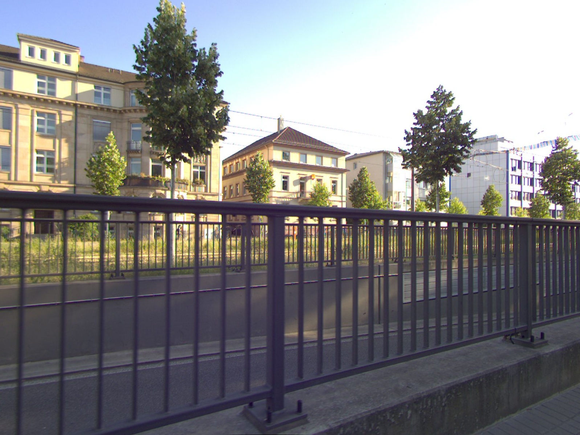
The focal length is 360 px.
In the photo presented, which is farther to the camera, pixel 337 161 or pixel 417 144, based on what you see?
pixel 337 161

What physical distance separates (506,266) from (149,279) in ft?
17.7

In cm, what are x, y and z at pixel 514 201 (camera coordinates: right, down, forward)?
(4926, -346, 8144)

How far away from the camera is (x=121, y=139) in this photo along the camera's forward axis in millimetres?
37574

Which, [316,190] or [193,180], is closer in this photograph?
[193,180]

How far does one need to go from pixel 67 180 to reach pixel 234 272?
35356mm

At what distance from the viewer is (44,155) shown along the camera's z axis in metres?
34.1

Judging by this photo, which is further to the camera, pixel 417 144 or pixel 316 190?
pixel 316 190

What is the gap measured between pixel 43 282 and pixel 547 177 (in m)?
22.3

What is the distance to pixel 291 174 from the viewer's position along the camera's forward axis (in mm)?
49774

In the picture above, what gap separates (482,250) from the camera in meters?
2.81

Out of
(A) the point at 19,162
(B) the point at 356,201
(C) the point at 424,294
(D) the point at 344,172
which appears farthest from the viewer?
(D) the point at 344,172

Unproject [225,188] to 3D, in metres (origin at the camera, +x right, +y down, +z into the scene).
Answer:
(-11.20, -4.78, 61.23)

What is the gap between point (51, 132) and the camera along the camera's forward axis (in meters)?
34.3

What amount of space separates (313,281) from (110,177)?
16073 millimetres

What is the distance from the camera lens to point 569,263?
11.7 feet

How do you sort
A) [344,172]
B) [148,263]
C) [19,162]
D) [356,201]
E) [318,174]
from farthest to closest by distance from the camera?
[344,172], [318,174], [19,162], [356,201], [148,263]

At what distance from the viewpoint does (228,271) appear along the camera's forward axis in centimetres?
722

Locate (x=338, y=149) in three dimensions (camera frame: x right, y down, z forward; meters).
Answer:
(7.05, -9.70, 53.66)

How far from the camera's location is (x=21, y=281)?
6381mm

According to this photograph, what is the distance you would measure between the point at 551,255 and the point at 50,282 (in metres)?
6.66

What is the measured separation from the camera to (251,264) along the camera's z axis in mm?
8119

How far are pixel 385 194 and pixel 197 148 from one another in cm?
4510
